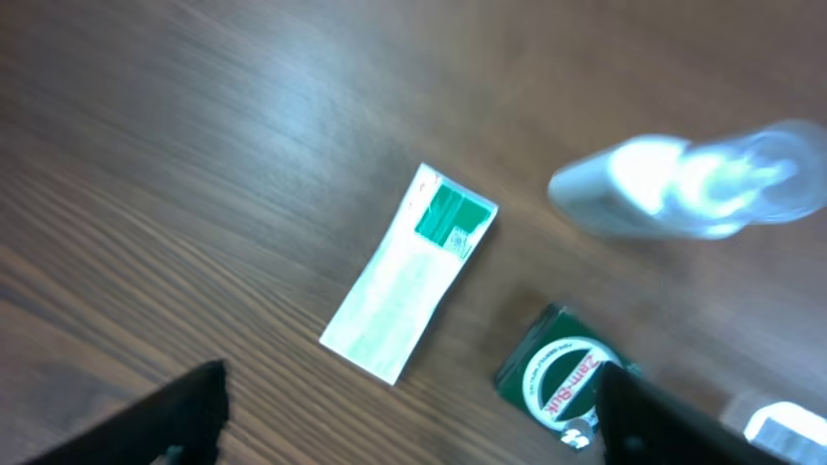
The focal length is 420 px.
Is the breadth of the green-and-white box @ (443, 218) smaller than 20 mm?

No.

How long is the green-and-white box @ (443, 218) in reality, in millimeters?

120

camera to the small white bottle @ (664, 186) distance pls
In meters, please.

0.166

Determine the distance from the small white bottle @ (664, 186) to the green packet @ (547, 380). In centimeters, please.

13.3

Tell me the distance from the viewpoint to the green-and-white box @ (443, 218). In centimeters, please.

24.1

